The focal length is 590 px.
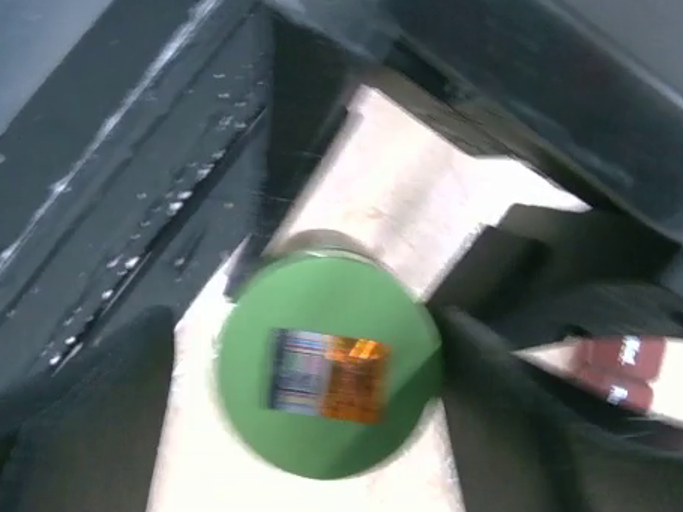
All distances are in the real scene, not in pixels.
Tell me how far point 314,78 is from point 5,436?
0.08 meters

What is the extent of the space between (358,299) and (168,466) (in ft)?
0.84

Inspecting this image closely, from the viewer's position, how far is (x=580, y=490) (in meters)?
0.07

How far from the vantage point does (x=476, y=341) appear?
117mm

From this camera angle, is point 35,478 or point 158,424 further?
point 158,424

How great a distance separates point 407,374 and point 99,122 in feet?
0.92

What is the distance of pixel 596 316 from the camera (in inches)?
4.80

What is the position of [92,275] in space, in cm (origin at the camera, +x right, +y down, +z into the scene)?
(-14.5, 1.1, 33.6)

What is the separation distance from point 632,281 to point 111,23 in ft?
1.10

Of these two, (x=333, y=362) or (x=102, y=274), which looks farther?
(x=102, y=274)

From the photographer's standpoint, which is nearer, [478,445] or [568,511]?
[568,511]

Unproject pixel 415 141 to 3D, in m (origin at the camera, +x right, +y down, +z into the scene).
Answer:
(0.043, -0.068, 0.353)

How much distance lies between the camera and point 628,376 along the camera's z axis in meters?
0.33

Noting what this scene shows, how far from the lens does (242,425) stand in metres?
0.13

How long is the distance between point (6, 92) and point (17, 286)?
115 mm

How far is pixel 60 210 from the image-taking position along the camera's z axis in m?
0.34

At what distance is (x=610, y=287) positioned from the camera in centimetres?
10.8

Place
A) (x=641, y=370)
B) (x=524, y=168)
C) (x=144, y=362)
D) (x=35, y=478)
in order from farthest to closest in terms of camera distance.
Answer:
(x=524, y=168)
(x=641, y=370)
(x=144, y=362)
(x=35, y=478)

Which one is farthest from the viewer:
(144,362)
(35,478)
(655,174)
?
(144,362)

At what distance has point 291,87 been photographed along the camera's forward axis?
114mm

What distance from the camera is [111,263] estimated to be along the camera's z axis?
13.26 inches

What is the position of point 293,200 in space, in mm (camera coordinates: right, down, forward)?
(-12, -13, 142)

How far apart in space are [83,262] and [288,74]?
268mm
